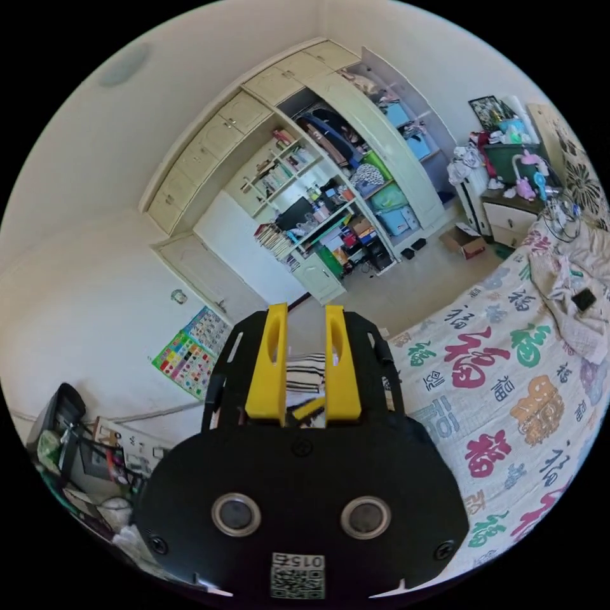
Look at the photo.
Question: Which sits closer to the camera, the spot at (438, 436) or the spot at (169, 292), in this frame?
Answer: spot at (438, 436)

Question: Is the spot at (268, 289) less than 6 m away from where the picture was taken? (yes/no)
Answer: Yes

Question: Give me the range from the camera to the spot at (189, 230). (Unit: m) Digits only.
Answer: 2.20

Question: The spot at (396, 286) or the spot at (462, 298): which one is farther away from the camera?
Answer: spot at (396, 286)

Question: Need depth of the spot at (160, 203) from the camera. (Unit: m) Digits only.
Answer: 1.60

